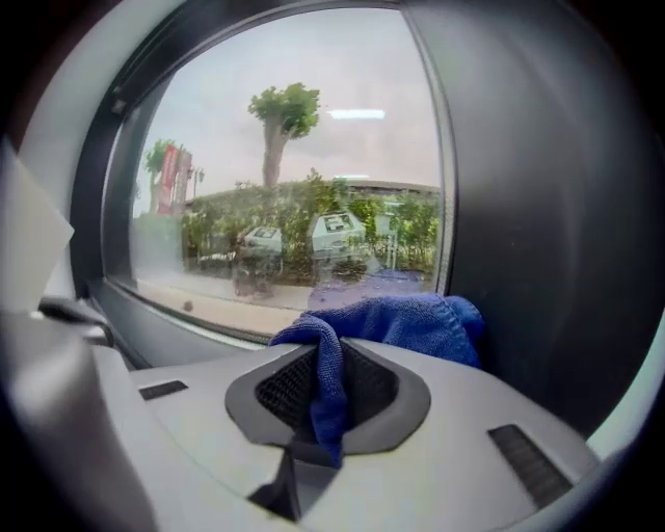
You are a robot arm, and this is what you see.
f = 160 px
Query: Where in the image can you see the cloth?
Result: <406, 320>
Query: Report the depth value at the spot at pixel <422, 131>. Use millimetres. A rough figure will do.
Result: 115mm.
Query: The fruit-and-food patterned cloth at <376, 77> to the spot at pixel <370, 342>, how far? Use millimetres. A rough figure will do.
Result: Not in this picture.
